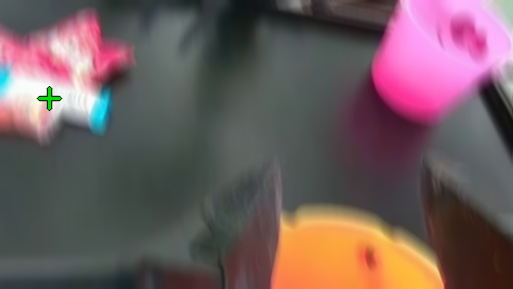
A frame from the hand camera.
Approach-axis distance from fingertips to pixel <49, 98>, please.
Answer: ~229mm.
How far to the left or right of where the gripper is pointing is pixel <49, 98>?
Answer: 234mm to the left.
